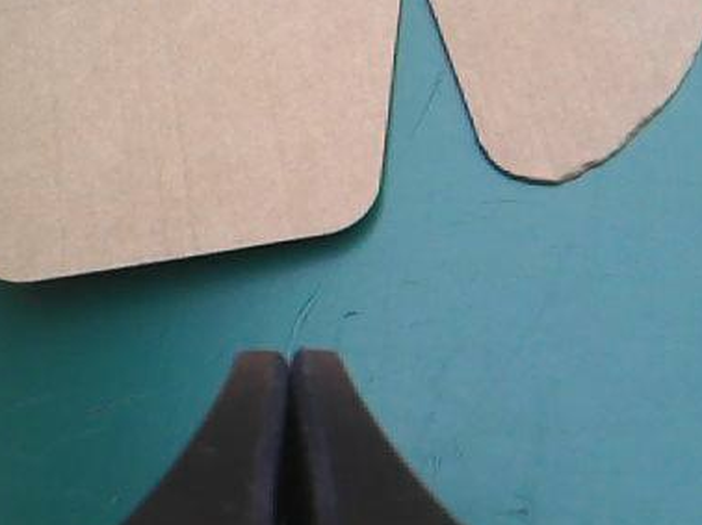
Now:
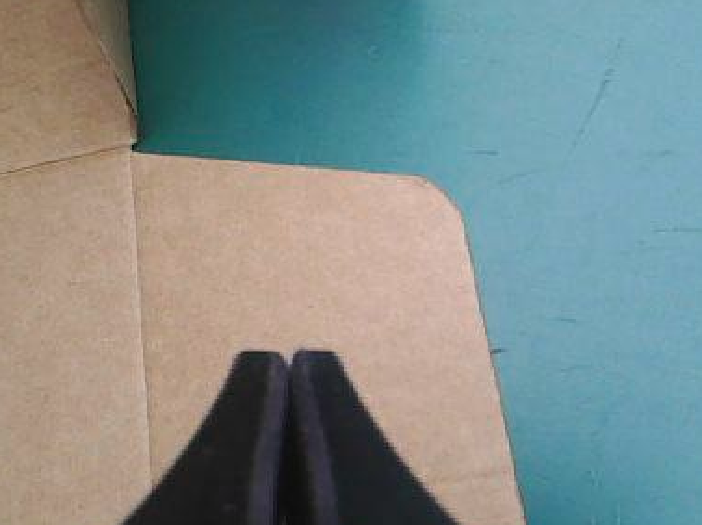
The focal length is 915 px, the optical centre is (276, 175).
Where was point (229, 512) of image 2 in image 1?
on the gripper
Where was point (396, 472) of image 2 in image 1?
on the gripper
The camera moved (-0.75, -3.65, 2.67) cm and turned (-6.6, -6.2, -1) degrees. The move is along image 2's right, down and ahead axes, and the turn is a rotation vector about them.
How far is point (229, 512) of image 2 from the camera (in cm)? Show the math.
Same point in image 1: it moves with the camera, so can't triangulate
Estimated depth ≈ 8.0 cm
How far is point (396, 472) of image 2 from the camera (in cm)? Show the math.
Same point in image 1: it moves with the camera, so can't triangulate
Estimated depth ≈ 8.8 cm
